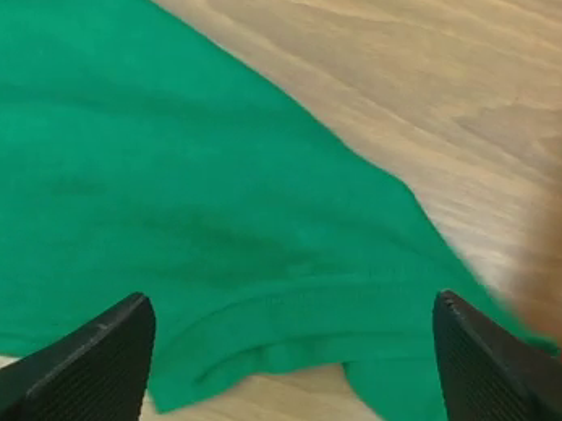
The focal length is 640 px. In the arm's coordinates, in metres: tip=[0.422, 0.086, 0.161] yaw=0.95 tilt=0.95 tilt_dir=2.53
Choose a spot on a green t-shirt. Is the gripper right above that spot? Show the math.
Green t-shirt: pixel (25, 148)
Where the gripper would land: (306, 292)
Gap right in the image: about -0.129 m
Gap up in the image: about 0.067 m
Image right, in the arm's axes = (cos(yaw), sin(yaw)) = (cos(0.95), sin(0.95)) = (0.582, 0.813)
Image up, in the arm's axes = (-sin(yaw), cos(yaw)) = (-0.813, 0.582)
Move = gap right * image right + gap up * image up = -0.129 * (0.582, 0.813) + 0.067 * (-0.813, 0.582) = (-0.130, -0.066) m
Target = tip + move = (0.422, 0.086) + (-0.130, -0.066) = (0.292, 0.020) m
Length of the move = sqrt((-0.130)^2 + (-0.066)^2) = 0.146 m
Lined up (within 0.02 m)? 0.146 >= 0.02, so no
